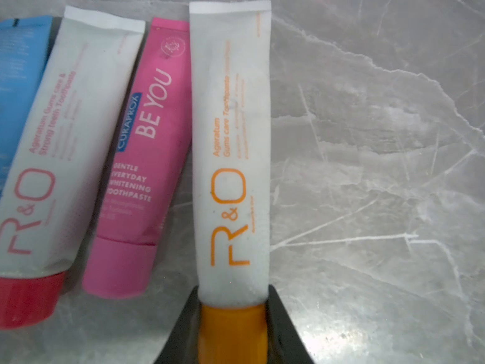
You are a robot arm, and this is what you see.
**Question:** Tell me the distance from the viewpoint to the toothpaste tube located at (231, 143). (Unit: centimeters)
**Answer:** Approx. 9.4 centimeters

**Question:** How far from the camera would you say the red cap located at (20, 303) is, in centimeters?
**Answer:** Approx. 8.9 centimeters

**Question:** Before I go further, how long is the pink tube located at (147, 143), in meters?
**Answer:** Approx. 0.145 meters

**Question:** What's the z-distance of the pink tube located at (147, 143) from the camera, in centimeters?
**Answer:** Approx. 10.6 centimeters

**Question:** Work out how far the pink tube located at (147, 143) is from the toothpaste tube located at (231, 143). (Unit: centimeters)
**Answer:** Approx. 4.5 centimeters

